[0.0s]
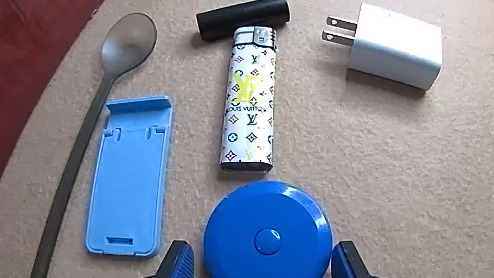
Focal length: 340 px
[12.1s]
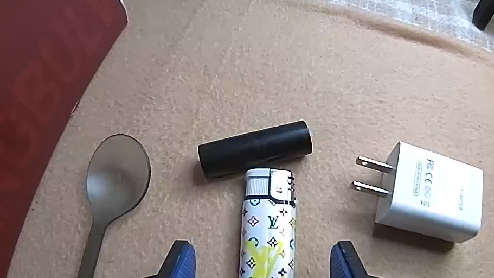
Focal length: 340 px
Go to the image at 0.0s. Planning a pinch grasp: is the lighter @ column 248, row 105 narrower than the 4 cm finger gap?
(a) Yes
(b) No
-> (a) Yes
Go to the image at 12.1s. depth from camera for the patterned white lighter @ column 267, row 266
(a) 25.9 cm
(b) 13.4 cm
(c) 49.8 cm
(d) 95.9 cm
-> (b) 13.4 cm
